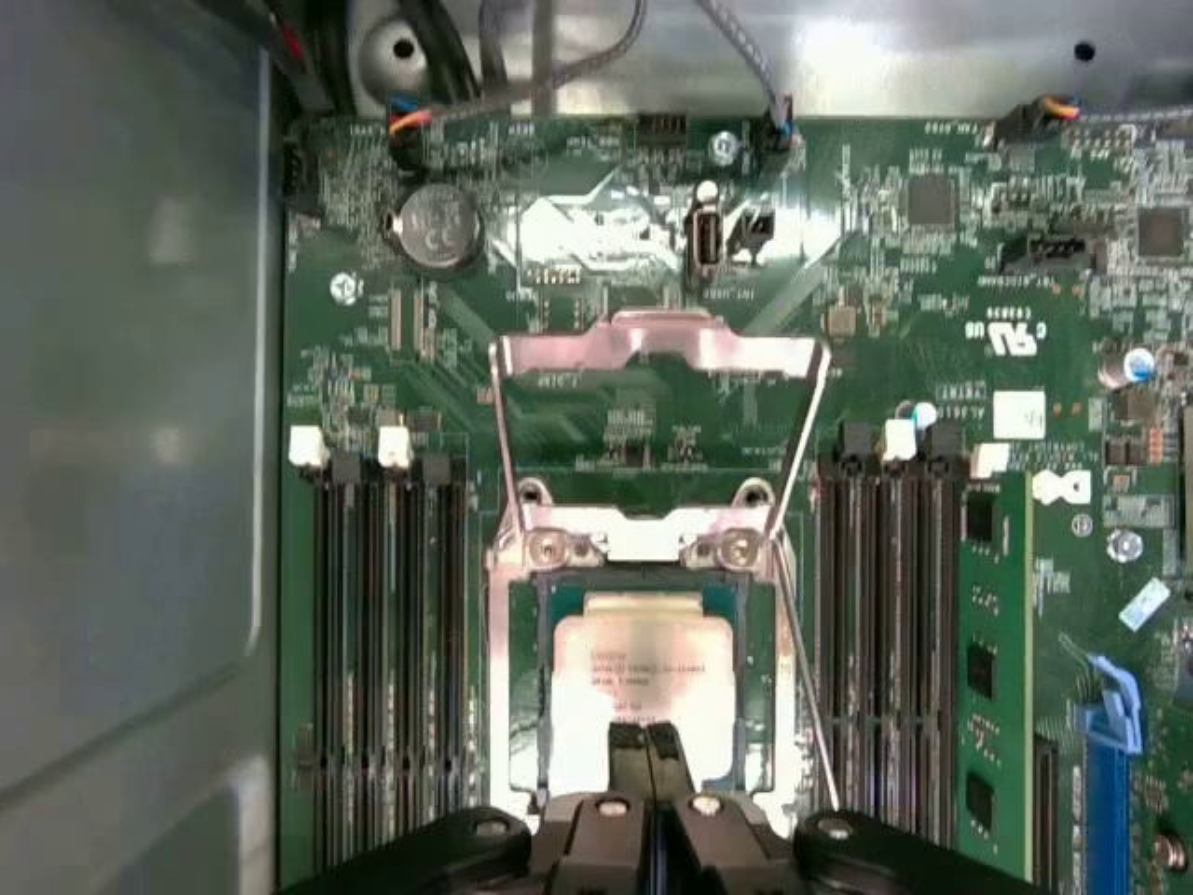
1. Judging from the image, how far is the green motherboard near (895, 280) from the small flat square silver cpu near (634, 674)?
11.7 cm
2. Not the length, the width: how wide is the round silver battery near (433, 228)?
2.2 cm
